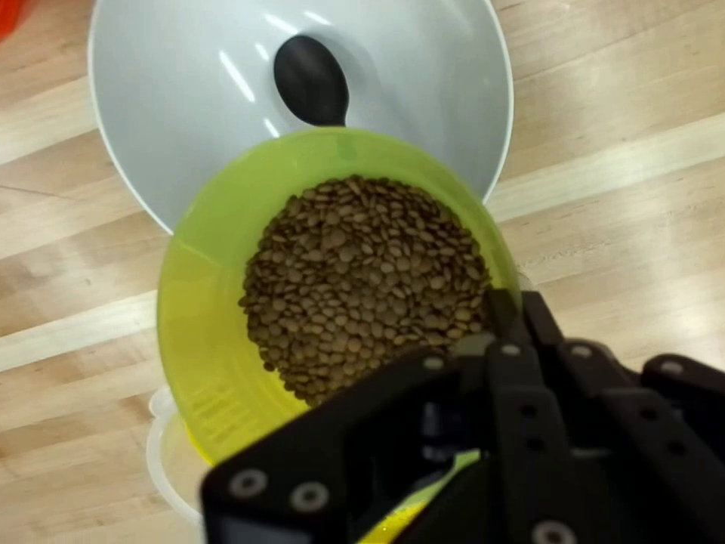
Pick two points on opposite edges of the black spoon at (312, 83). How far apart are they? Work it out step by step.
True span ≈ 3.5 cm
Edge pixels: (281, 97), (342, 71)
Span in pixels = sqrt((342 - 281)^2 + (97 - 71)^2) = 66 px
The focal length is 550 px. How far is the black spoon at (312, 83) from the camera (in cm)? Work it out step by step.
Depth = focal length * true span / span in pixels = 550 * 3.5 / 66 = 29.2 cm
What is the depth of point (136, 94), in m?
0.245
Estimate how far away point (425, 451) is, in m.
0.123
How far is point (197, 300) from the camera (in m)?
0.199
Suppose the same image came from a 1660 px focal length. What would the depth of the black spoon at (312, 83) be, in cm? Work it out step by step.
Depth = focal length * true span / span in pixels = 1660 * 3.5 / 66 = 88.0 cm
